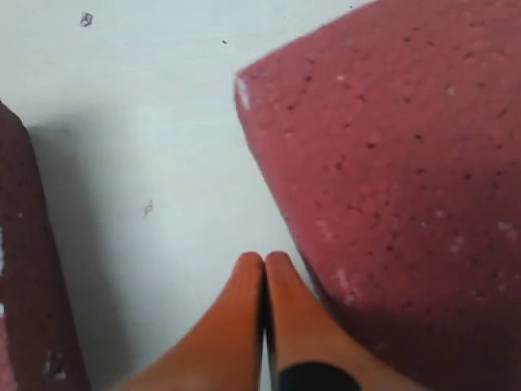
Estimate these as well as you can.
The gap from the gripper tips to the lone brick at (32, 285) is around 7 cm.
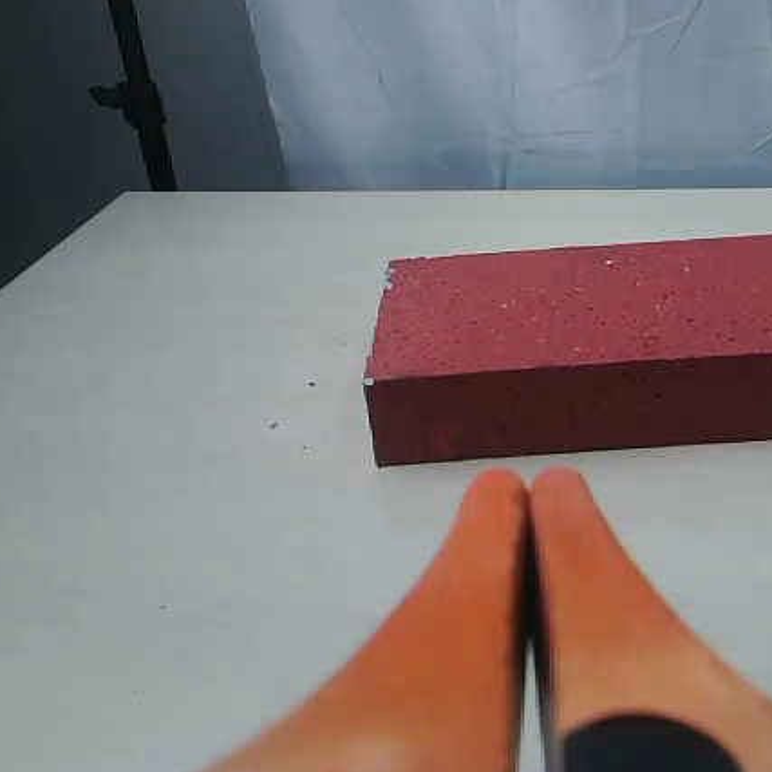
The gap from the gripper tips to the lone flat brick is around 29 cm.
